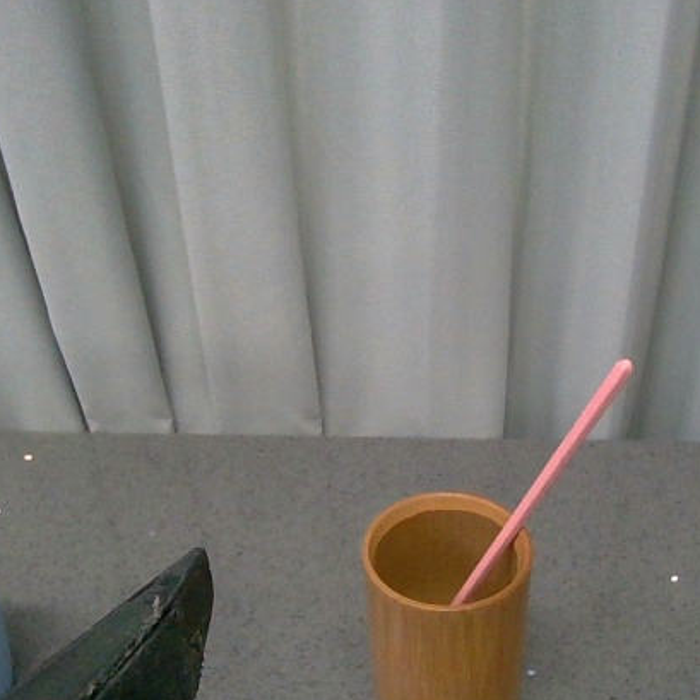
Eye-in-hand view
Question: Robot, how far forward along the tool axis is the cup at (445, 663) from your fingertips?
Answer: ~13.4cm

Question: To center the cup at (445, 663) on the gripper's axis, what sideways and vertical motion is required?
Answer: 0.2cm right; 18.2cm down

